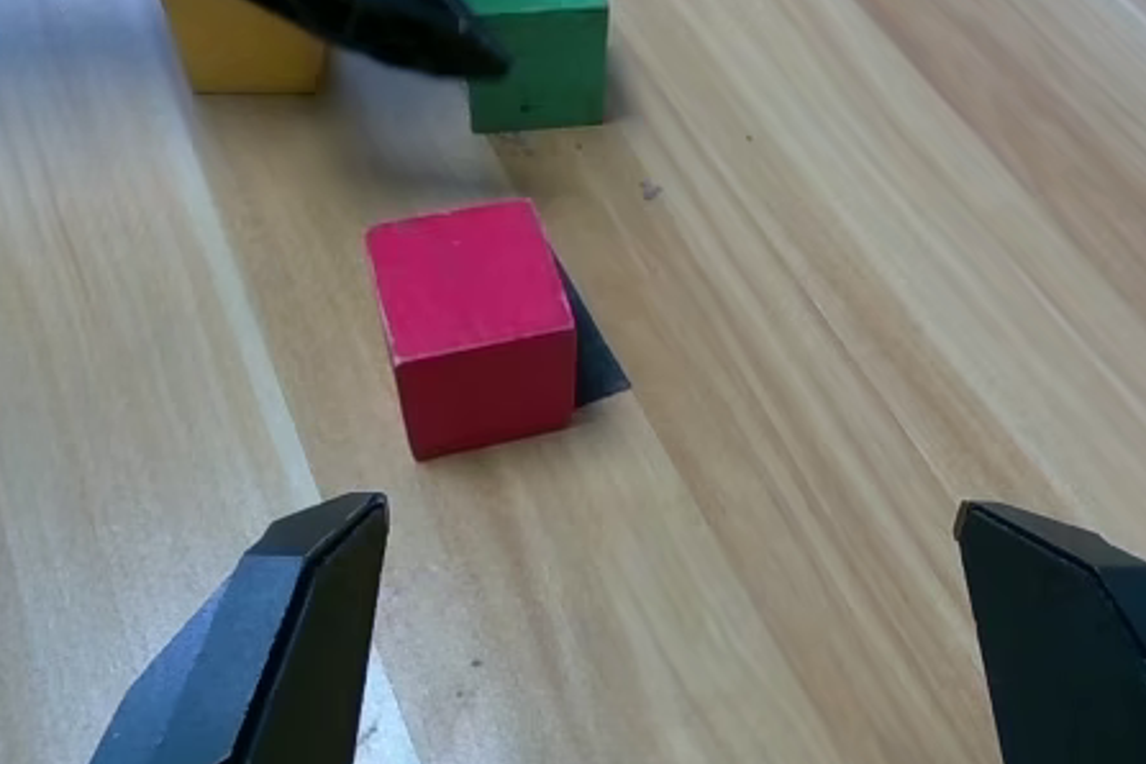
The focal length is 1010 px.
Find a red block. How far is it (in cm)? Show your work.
Location: (467, 280)
Endpoints: (456, 213), (503, 439)
Size in the image = sqrt((503 - 456)**2 + (439 - 213)**2) = 231 px
True size ~ 5.3 cm
Depth = focal length * true size / size in the image = 1010 * 5.3 / 231 = 23.2 cm
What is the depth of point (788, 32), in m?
0.33
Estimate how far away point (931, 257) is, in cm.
28.0
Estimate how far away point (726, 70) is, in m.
0.32
